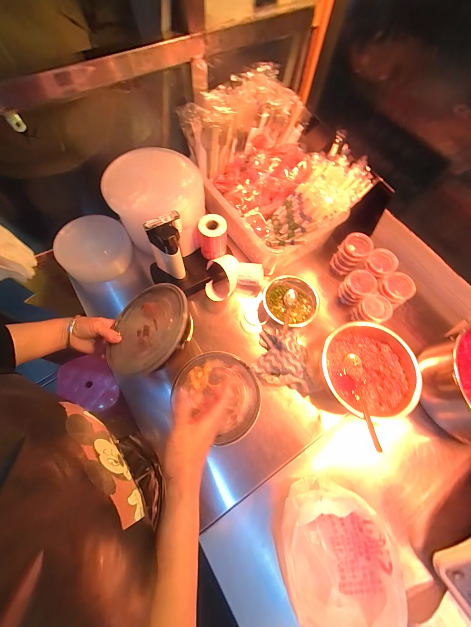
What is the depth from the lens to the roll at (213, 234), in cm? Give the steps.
Edge pixels: (212, 213), (212, 260)
Actual span across the view ≈ 11.1 cm
Apparent span = 260 − 213 = 47 px
Focal length ≈ 250 px
Depth = focal length × actual span / apparent span = 250 × 11.1 / 47 = 59.0 cm
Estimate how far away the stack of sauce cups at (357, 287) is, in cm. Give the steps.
Edge pixels: (338, 300), (375, 277)
Actual span across the view ≈ 10.6 cm
Apparent span = √((375 − 338)² + (300 − 277)²) = 44 px
Depth = focal length × actual span / apparent span = 250 × 10.6 / 44 = 60.2 cm
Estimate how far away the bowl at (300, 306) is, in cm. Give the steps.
Edge pixels: (261, 302), (319, 302)
Actual span across the view ≈ 14.0 cm
Apparent span = 319 − 261 = 58 px
Depth = focal length × actual span / apparent span = 250 × 14.0 / 58 = 60.3 cm
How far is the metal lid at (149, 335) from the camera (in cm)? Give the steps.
Edge pixels: (110, 368), (185, 296)
Actual span across the view ≈ 18.0 cm
Apparent span = √((185 − 110)² + (368 − 296)²) = 104 px
Depth = focal length × actual span / apparent span = 250 × 18.0 / 104 = 43.3 cm
